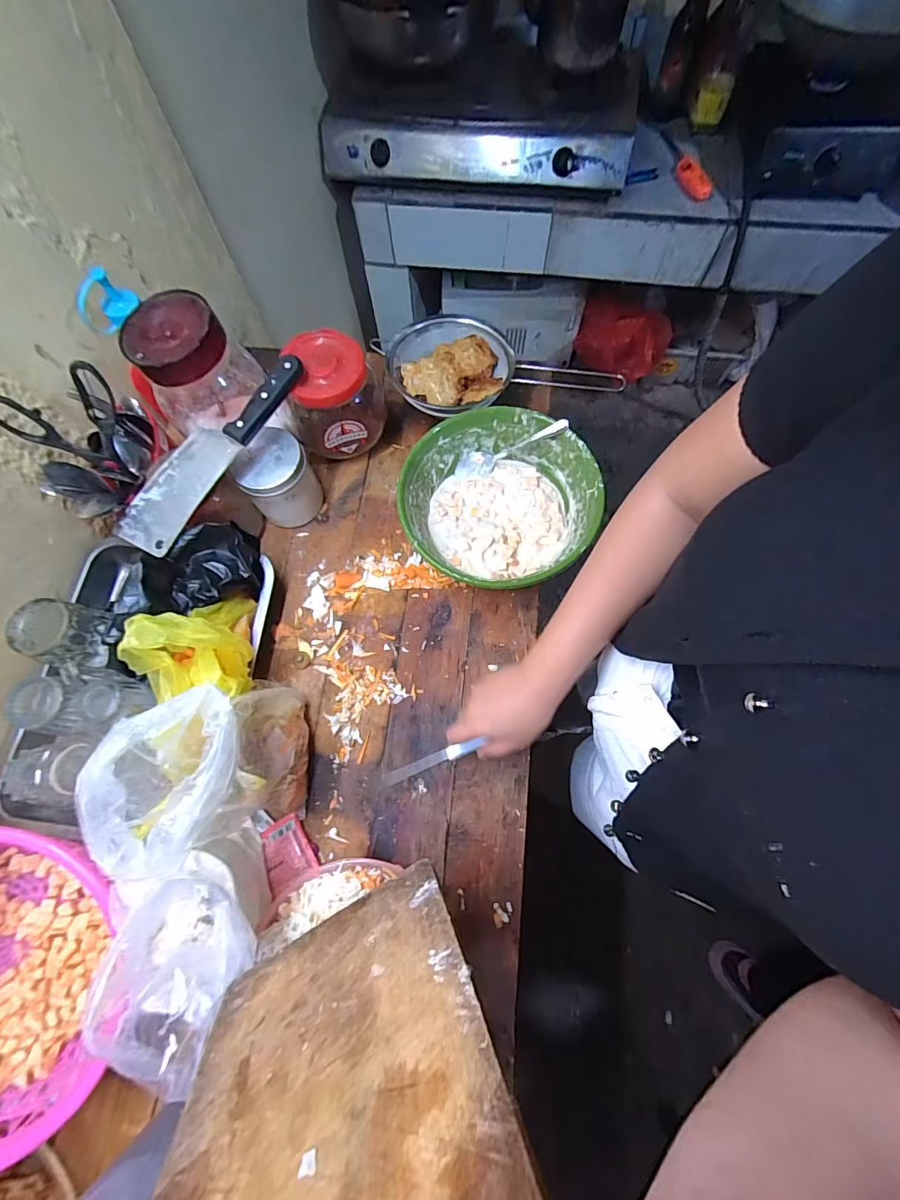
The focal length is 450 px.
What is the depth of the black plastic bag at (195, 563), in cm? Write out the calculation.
Endpoints: (141, 580), (261, 554)
Physical size ~ 14.2 cm
Size in the image = sqrt((261 - 141)**2 + (580 - 554)**2) = 123 px
Distance = focal length * physical size / size in the image = 450 * 14.2 / 123 = 52.0 cm
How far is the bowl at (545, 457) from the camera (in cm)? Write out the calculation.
Endpoints: (396, 497), (605, 497)
Physical size ~ 26.7 cm
Size in the image = 605 - 396 = 209 px
Distance = focal length * physical size / size in the image = 450 * 26.7 / 209 = 57.5 cm
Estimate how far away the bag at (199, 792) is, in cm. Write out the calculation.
Endpoints: (81, 838), (300, 696)
Physical size ~ 24.7 cm
Size in the image = sqrt((300 - 81)**2 + (838 - 696)**2) = 261 px
Distance = focal length * physical size / size in the image = 450 * 24.7 / 261 = 42.6 cm
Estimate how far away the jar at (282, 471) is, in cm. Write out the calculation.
Endpoints: (250, 444), (316, 517)
Physical size ~ 12.9 cm
Size in the image = sqrt((316 - 250)**2 + (517 - 444)**2) = 98 px
Distance = focal length * physical size / size in the image = 450 * 12.9 / 98 = 59.2 cm
